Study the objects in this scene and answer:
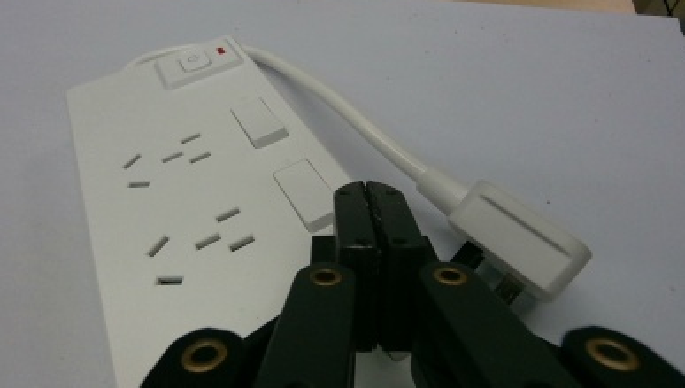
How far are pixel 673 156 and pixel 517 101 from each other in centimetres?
6.6

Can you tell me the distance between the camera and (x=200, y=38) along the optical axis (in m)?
0.25

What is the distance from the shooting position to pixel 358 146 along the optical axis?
17.7 cm

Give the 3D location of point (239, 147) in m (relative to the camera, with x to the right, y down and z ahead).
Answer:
(-0.039, -0.017, 0.144)

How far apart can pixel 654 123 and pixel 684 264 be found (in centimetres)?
7.5

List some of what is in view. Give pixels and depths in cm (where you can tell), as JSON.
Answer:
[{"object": "power strip", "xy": [197, 209], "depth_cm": 12.6}, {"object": "white cord", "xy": [351, 117]}, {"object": "white plug", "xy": [517, 238], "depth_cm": 10.4}]

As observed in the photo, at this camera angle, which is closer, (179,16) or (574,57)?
(574,57)

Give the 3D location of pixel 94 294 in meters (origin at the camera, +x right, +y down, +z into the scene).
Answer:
(-0.089, 0.036, 0.136)

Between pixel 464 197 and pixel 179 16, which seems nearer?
pixel 464 197

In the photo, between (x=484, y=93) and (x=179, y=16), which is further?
(x=179, y=16)

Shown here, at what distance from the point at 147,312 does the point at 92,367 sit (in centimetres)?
3.7

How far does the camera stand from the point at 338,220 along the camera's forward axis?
0.286ft

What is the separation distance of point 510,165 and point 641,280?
2.39 inches

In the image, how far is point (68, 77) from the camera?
22.7 cm

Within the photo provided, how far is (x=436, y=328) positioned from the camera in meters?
0.07

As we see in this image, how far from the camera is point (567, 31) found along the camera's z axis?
0.23 m

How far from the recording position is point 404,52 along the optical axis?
223mm

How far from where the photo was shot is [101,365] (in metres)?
0.12
